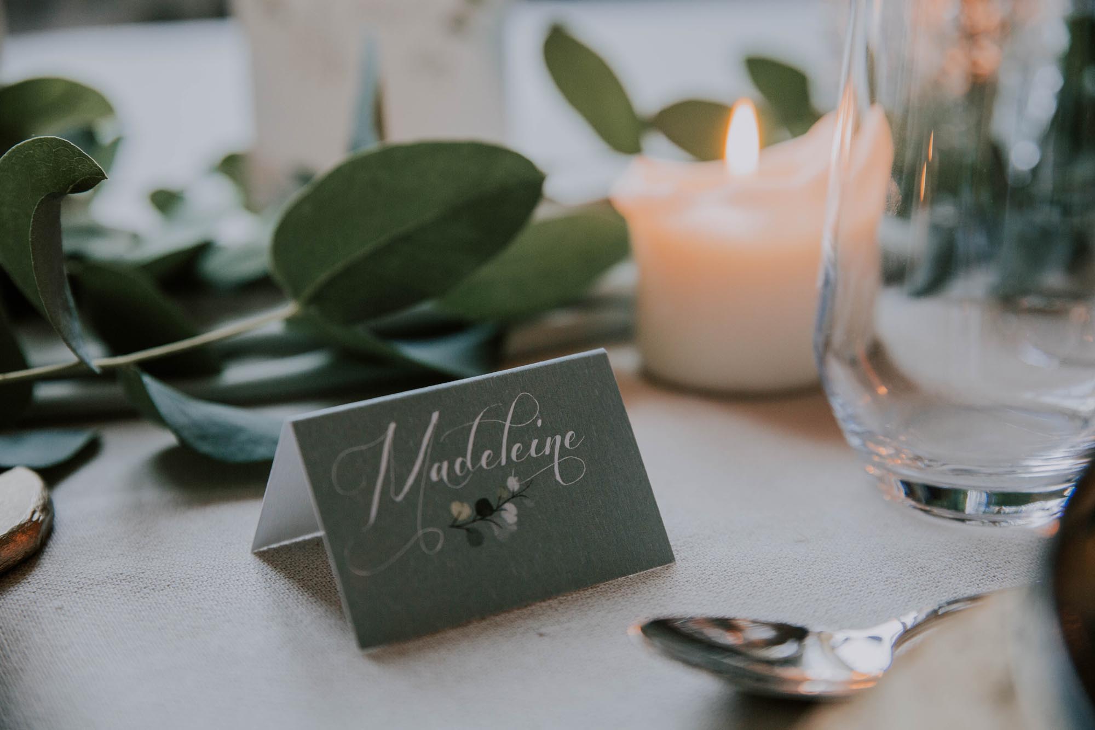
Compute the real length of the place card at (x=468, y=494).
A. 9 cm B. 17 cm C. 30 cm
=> A
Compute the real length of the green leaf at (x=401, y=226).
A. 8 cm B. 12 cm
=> A
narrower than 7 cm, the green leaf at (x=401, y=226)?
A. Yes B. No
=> A
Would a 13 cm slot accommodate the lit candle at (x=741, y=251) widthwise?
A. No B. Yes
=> B
